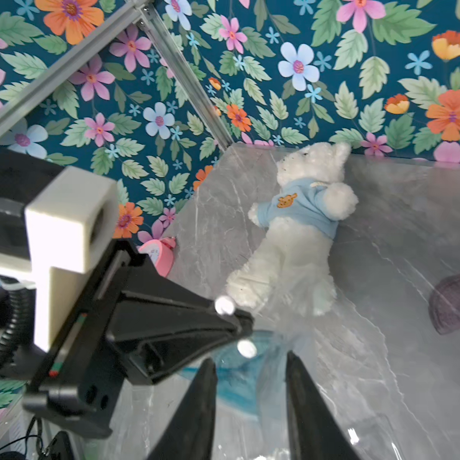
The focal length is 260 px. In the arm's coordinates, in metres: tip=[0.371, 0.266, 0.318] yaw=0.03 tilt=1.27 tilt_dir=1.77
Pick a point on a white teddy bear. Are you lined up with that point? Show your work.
White teddy bear: pixel (314, 202)
Where the gripper would land, going straight down: (370, 451)
Error right in the image ≈ 0.019 m, after correcting for the viewing angle (in raw pixels, the point is left of the landing spot)
Error up in the image ≈ 0.276 m
Image right, in the arm's axes = (cos(yaw), sin(yaw)) = (cos(0.03), sin(0.03)) = (1.000, 0.030)
Image up, in the arm's axes = (-sin(yaw), cos(yaw)) = (-0.030, 1.000)
Move = error right × image right + error up × image up = 0.019 × (1.000, 0.030) + 0.276 × (-0.030, 1.000) = (0.011, 0.277) m
New position = tip + move = (0.371, 0.266) + (0.011, 0.277) = (0.382, 0.543) m
Length of the move = √(0.011² + 0.277²) = 0.277 m
Lined up (within 0.02 m)? 0.277 ≥ 0.02, so no
